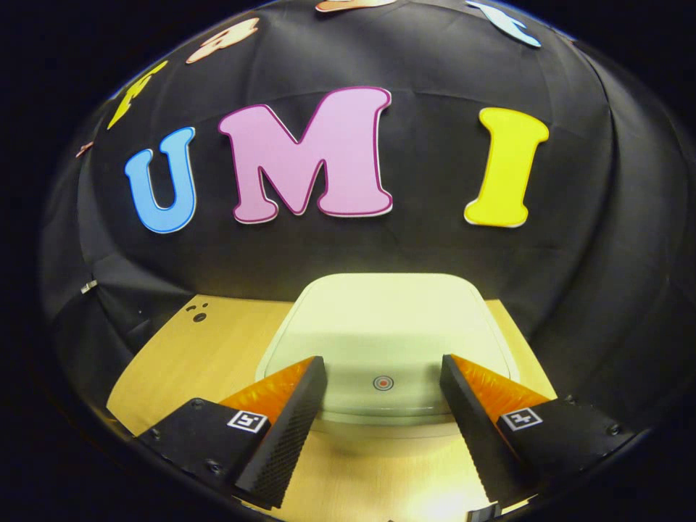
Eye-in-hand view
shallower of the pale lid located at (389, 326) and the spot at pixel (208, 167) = the pale lid located at (389, 326)
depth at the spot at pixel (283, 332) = 20 centimeters
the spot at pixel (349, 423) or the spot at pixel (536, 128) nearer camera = the spot at pixel (349, 423)
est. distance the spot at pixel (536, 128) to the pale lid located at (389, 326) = 50 centimeters
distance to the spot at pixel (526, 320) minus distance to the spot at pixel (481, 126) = 25 centimeters
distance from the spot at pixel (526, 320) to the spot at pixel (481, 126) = 65 centimeters
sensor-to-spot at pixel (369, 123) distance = 35 centimeters
